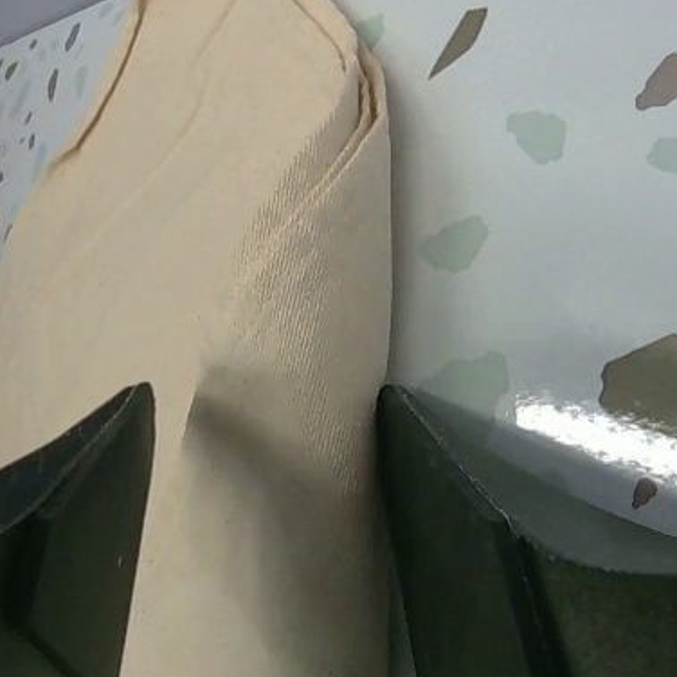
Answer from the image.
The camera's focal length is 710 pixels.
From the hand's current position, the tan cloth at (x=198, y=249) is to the left.
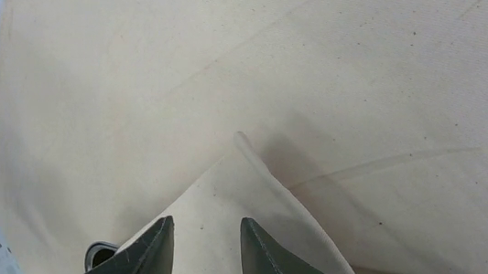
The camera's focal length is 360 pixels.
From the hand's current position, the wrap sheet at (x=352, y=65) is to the right.
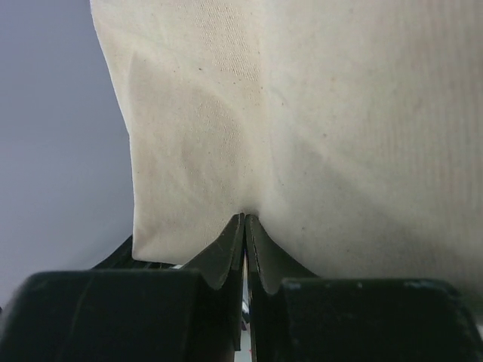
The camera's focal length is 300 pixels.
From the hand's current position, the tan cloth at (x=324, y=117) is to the right.
